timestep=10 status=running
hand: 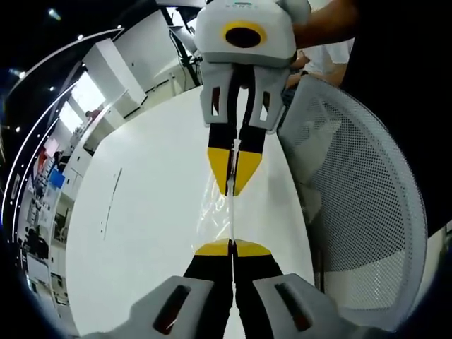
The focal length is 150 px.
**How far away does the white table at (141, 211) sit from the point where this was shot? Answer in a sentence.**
The estimated depth of the white table at (141, 211) from the camera is 13.6 in.

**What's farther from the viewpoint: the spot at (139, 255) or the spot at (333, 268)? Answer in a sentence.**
Between the spot at (333, 268) and the spot at (139, 255), the one that lies farther from the camera is the spot at (139, 255).

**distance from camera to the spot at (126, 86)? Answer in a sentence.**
The spot at (126, 86) sits 108.0 in from the camera.

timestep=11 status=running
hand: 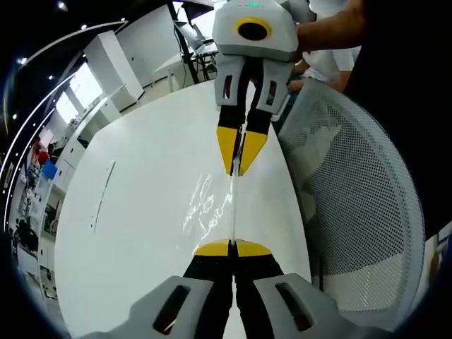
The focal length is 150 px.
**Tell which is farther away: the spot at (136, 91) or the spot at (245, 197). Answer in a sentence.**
Looking at the spot at (136, 91) and the spot at (245, 197), the one further back is the spot at (136, 91).

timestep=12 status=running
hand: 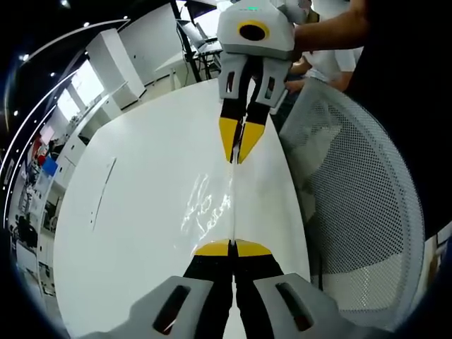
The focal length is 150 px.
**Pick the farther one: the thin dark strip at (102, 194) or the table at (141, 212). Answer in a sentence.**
Between the thin dark strip at (102, 194) and the table at (141, 212), the greater distance from the camera belongs to the thin dark strip.

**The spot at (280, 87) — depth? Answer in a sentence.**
From the viewpoint of this photo, the spot at (280, 87) is 5.6 in away.

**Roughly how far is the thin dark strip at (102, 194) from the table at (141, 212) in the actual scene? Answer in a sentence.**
The real-world distance between the thin dark strip at (102, 194) and the table at (141, 212) is approximately 9.5 in.

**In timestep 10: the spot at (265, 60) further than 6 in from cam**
no

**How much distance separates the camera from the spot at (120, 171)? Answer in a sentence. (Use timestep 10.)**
The spot at (120, 171) has a depth from the camera of 19.2 in.

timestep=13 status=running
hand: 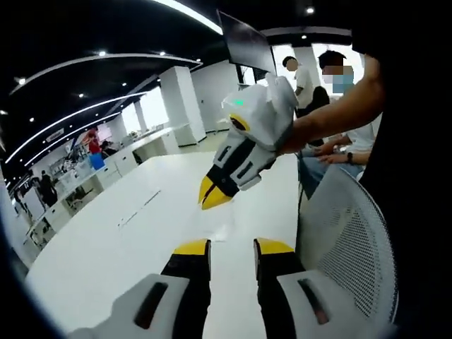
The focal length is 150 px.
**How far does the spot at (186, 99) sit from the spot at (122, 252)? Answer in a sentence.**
The spot at (186, 99) lies at a distance from the spot at (122, 252) of about 171.9 in.

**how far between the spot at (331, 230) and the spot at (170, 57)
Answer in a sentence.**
The 3D distance between the spot at (331, 230) and the spot at (170, 57) comes to 172.4 in.

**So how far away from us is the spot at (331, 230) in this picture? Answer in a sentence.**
The camera is separated from the spot at (331, 230) by 8.7 in.

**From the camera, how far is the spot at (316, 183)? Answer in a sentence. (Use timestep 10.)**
The depth at the spot at (316, 183) is 9.9 in.

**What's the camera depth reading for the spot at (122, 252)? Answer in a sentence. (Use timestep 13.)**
The distance between the lens and the spot at (122, 252) is 12.9 in.

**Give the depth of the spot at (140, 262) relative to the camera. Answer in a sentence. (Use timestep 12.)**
The depth of the spot at (140, 262) is 9.2 in.

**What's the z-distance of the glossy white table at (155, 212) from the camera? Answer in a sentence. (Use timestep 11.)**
The glossy white table at (155, 212) lies at roughly 11.9 in from the camera.

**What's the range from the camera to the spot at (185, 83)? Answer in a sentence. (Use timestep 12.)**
In camera coordinates, the spot at (185, 83) has a depth of 93.1 in.

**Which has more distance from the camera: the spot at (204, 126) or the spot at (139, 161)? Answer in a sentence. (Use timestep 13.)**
Seen from the camera, of the spot at (139, 161) and the spot at (204, 126) the further one is the spot at (204, 126).

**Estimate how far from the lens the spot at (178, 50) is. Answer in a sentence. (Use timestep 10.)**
The estimated depth of the spot at (178, 50) from the camera is 25.3 in.

